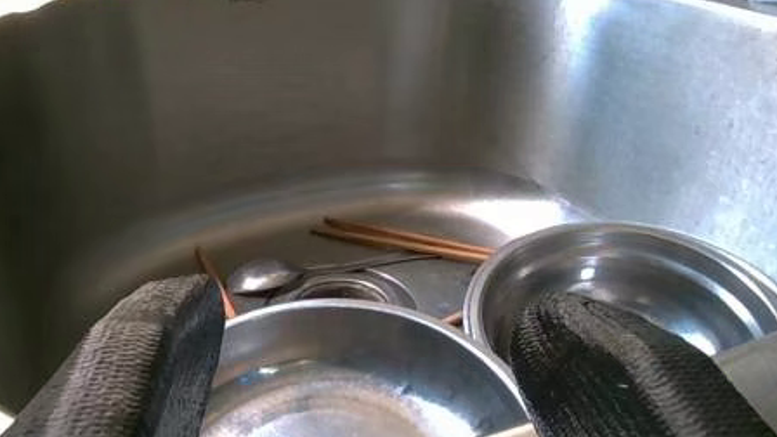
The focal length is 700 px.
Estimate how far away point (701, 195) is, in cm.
45.9
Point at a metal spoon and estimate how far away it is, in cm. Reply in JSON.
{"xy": [261, 276], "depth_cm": 53.3}
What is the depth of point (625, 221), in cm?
51.7
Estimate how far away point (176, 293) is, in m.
0.091
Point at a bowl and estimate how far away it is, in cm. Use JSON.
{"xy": [696, 290], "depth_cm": 37.1}
